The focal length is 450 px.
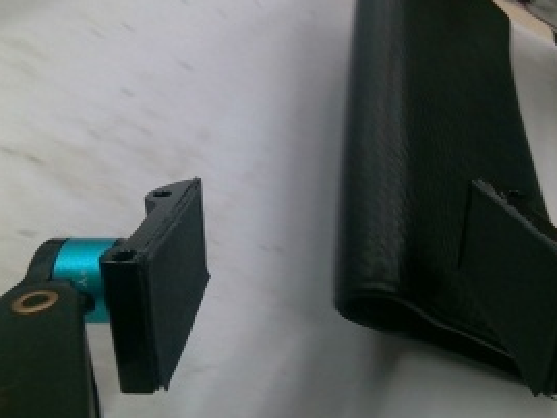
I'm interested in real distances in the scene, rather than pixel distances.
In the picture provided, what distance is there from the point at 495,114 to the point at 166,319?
7.36 inches

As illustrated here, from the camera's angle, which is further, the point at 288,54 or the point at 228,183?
the point at 288,54

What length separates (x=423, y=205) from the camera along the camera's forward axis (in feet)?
0.420

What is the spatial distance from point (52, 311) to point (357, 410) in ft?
0.278

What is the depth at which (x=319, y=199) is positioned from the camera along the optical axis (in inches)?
6.47

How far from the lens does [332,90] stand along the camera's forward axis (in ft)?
0.699

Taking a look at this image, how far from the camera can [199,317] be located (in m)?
0.122

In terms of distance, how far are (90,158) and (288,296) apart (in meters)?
0.077

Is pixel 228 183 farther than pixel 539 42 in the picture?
No

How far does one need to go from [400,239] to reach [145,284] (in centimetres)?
6.3

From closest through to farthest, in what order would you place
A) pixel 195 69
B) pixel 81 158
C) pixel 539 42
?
pixel 81 158, pixel 195 69, pixel 539 42

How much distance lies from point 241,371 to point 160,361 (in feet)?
0.149

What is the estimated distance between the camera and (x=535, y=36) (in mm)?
364

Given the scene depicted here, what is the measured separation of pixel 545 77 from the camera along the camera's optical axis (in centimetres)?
30.8

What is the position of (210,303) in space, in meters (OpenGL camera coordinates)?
(-0.019, -0.026, -0.126)

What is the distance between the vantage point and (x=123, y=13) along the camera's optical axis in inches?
7.94

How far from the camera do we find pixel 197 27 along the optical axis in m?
0.212

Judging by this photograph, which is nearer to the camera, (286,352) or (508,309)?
(508,309)

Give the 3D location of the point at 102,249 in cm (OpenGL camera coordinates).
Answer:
(-3.1, -0.7, -8.0)

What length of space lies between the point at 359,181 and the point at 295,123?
6.9 cm

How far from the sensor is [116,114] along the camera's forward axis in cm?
16.1

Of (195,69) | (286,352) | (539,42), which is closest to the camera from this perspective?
(286,352)

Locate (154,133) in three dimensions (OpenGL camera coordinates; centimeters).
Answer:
(-4.4, 2.7, -16.1)
